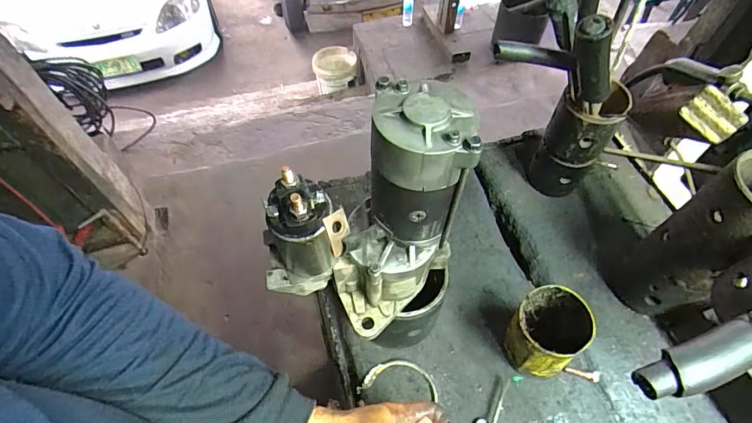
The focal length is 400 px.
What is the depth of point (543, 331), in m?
0.434
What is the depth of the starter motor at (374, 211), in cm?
37.4
